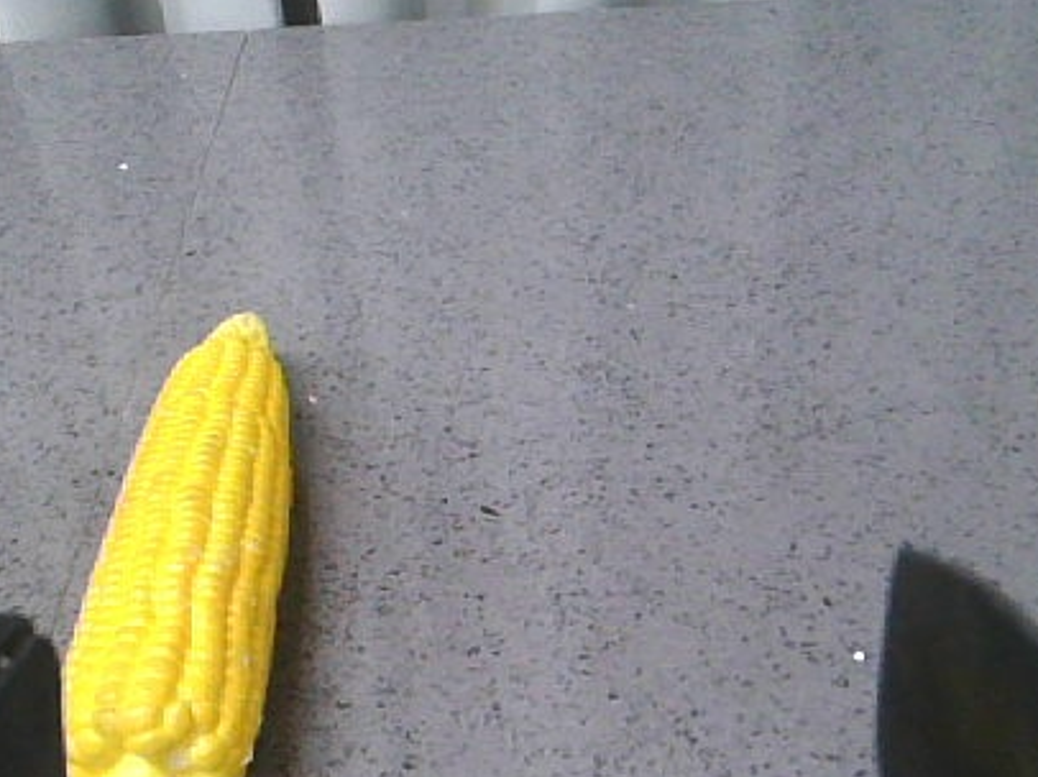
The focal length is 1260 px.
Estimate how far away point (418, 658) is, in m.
0.340
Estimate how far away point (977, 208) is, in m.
0.489
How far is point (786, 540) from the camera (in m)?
0.364
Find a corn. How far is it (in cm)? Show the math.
Pixel: (175, 624)
Edge pixels: (98, 560), (277, 590)
Size in pixels = √((277 - 98)² + (590 - 560)²) = 181 px
Real size ≈ 4.5 cm
Depth = focal length × real size / size in pixels = 1260 × 4.5 / 181 = 31.3 cm
